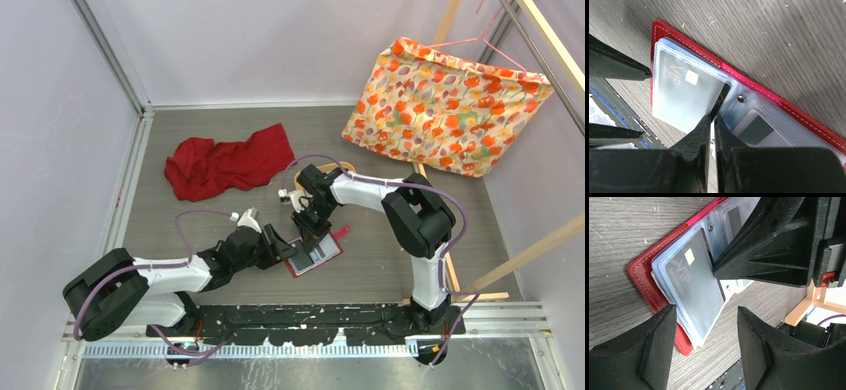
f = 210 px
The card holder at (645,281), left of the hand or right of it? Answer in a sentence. The card holder at (645,281) lies to the gripper's left.
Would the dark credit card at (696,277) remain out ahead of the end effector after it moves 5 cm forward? No
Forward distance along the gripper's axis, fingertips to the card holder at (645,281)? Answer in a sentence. Counting only the direction the gripper points, the card holder at (645,281) is ahead of the jaw tips by 0.9 cm.
